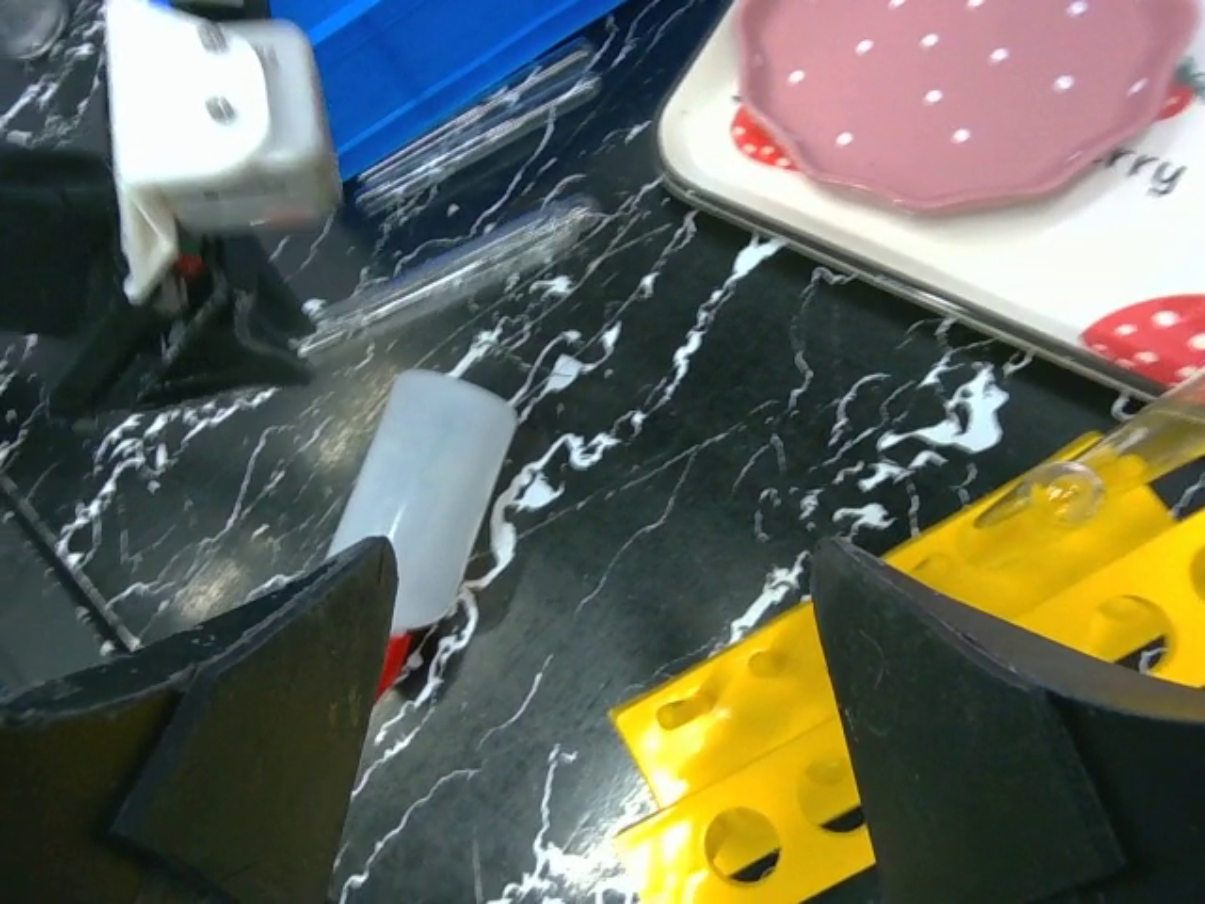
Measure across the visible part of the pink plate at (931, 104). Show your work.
Actual size ≈ 17.3 cm
Edge pixels: (748, 105), (1160, 105)
Size in the image = 1160 - 748 = 412 px
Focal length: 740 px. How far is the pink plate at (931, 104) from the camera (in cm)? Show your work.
Depth = focal length · actual size / size in the image = 740 · 17.3 / 412 = 31.1 cm
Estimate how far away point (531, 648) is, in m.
0.338
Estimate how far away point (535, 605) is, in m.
0.342
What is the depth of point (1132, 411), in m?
0.304
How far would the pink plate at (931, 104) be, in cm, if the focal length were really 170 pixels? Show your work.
Depth = focal length · actual size / size in the image = 170 · 17.3 / 412 = 7.1 cm
